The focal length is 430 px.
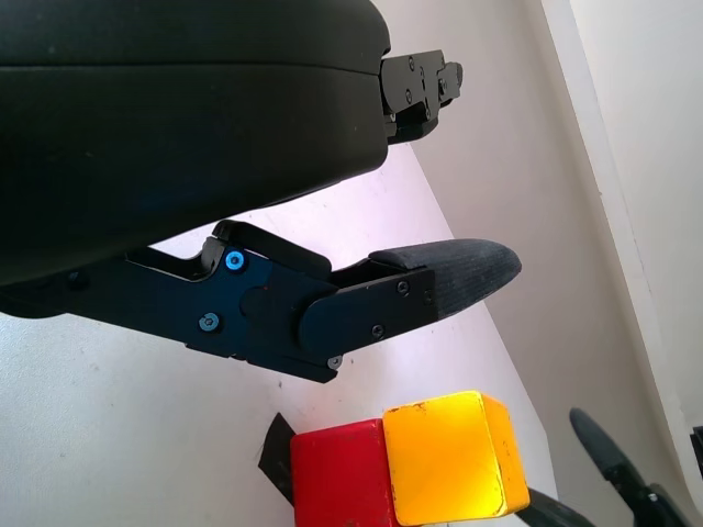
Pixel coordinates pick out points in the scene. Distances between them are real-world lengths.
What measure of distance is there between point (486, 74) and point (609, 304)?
43.9 centimetres

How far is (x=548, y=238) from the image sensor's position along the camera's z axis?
70.1cm

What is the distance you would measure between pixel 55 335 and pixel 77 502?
0.050 m

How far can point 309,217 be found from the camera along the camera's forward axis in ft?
1.023

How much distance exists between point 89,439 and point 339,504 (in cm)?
10.2

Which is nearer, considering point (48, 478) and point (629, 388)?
point (48, 478)

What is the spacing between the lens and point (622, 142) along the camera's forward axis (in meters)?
0.626

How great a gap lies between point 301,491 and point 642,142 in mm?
677

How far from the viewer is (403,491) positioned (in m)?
0.172

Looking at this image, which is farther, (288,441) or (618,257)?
(618,257)

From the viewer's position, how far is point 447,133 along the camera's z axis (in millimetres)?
660

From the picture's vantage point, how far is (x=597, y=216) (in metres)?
0.666

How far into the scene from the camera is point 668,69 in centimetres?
57.3

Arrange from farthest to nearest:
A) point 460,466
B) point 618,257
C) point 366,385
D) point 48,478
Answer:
point 618,257 > point 366,385 > point 460,466 > point 48,478

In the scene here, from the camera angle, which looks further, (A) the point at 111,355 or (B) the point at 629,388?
(B) the point at 629,388

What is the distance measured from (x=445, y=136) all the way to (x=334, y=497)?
1.915ft

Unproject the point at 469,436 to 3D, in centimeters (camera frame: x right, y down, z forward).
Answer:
(4.7, 6.9, 16.9)

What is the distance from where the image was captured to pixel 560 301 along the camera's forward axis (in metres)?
0.747

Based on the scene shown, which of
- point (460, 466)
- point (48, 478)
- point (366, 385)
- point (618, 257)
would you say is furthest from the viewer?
point (618, 257)

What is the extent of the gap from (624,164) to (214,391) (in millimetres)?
685

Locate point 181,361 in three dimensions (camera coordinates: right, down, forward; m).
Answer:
(-0.068, 0.040, 0.173)

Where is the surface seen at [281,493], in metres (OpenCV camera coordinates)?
(-0.031, 0.103, 0.191)

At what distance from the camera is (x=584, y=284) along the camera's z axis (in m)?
0.724
